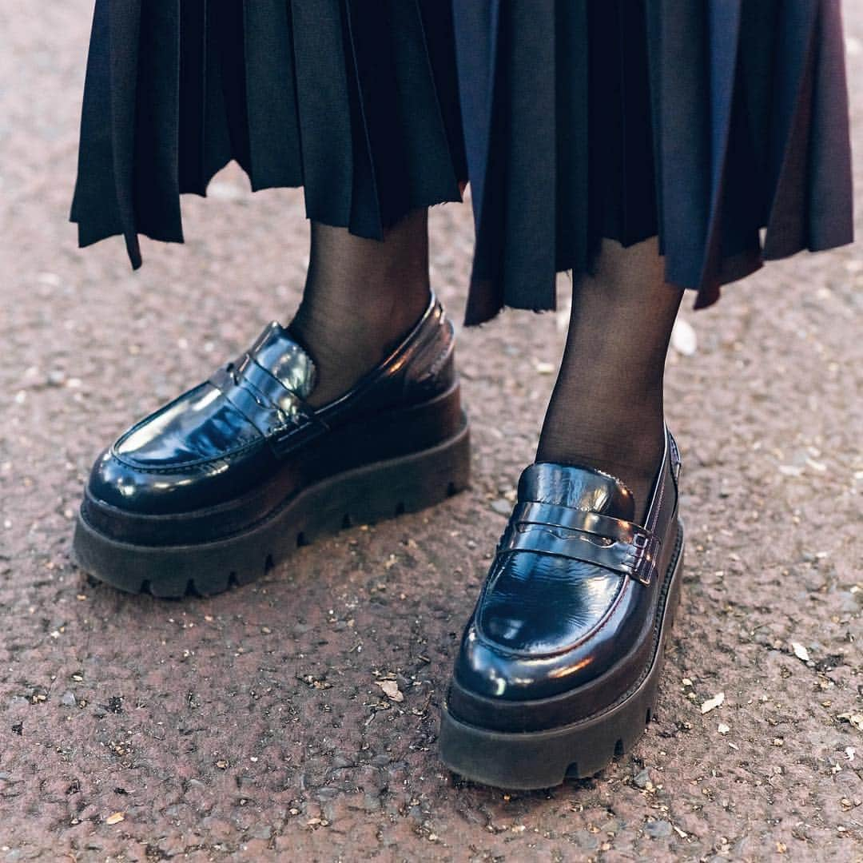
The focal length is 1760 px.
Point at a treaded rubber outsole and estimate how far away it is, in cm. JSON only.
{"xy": [280, 526], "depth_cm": 109.0}
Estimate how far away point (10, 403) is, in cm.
128.0
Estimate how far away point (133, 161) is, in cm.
101.6
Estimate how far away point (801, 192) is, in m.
0.894
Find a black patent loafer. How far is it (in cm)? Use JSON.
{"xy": [273, 463], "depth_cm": 106.6}
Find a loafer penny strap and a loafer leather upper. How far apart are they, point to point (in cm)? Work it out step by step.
Loafer penny strap: pixel (582, 538), depth ≈ 95.8 cm
Loafer leather upper: pixel (262, 430), depth ≈ 105.8 cm
Difference in the image plane ≈ 19.3 cm
Depth difference = 105.8 - 95.8 = 10.0 cm
Straight-line distance = √(difference in the image plane² + depth difference²) = √(19.3² + 10.0²) = 21.7 cm
